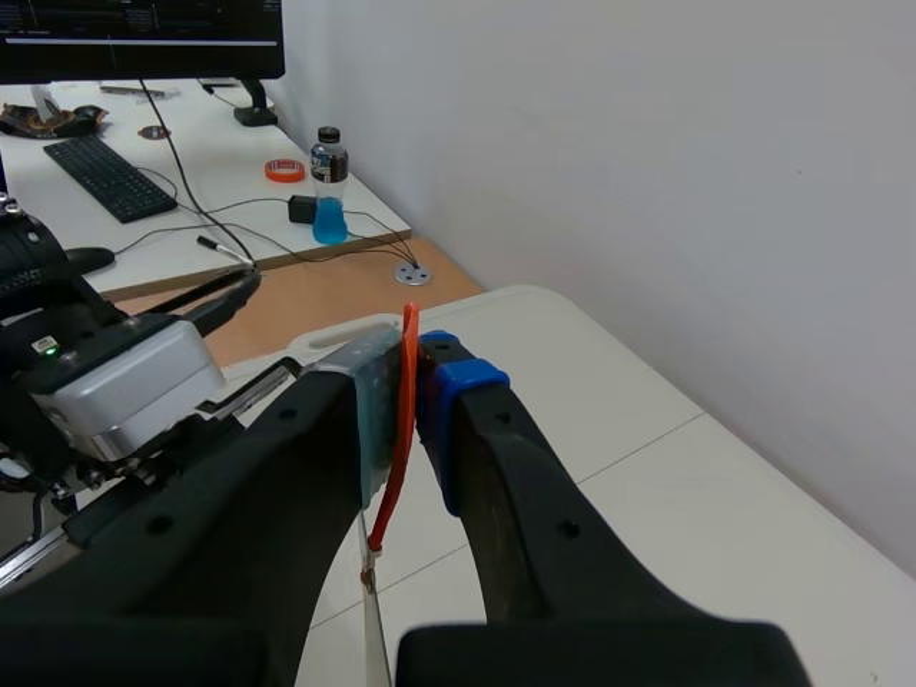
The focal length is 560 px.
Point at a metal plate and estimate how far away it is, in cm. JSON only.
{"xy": [411, 275], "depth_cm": 108.7}
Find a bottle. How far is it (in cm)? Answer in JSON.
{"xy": [329, 156], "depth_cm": 101.1}
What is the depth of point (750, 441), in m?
0.701
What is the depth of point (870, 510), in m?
0.603
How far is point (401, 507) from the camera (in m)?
0.462
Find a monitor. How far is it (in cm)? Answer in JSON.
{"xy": [52, 39], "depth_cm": 109.1}
